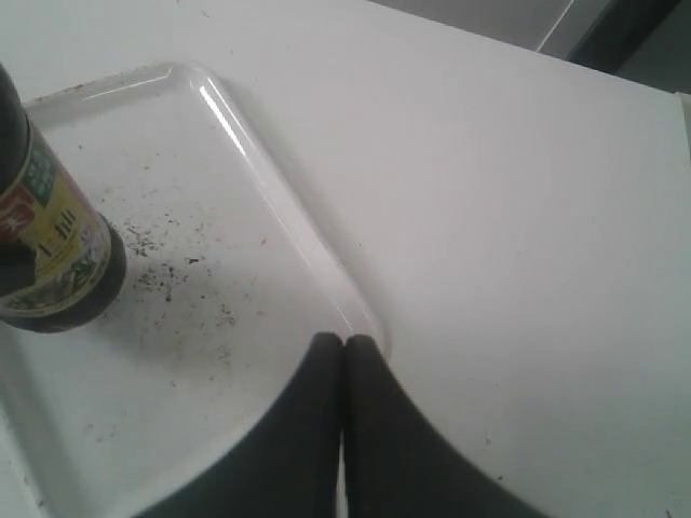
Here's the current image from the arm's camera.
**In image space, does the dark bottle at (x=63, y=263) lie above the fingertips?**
Yes.

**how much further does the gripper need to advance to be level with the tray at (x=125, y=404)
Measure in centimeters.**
13.2 cm.

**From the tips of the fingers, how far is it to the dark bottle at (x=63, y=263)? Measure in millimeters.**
140 mm.

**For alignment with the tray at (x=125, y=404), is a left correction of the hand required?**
Yes.

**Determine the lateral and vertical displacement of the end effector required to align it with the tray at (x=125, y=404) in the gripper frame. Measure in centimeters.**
Left 11.2 cm, down 10.8 cm.

